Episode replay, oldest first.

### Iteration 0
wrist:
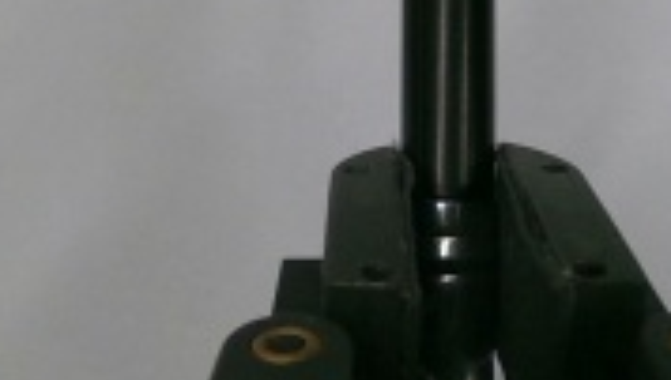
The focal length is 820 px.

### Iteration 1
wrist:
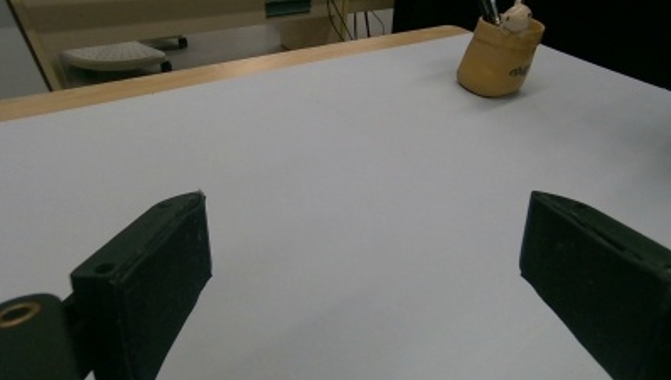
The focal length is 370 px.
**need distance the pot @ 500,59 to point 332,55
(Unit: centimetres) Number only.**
24.6

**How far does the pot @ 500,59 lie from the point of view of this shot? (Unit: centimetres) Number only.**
41.4

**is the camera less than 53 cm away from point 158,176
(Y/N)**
Y.

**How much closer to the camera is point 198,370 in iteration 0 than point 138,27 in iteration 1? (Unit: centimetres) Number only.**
107.6

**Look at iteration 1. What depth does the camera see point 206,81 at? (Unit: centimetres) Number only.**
45.6

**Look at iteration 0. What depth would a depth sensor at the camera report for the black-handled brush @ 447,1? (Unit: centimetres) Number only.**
8.6

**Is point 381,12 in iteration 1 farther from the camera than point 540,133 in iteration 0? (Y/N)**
Y.

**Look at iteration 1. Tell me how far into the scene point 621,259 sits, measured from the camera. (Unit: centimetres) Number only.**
6.7

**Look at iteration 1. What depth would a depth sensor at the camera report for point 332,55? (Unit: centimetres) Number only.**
55.9

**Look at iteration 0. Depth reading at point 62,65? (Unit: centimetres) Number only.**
20.0

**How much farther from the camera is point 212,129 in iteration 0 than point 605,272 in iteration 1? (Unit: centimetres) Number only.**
11.9

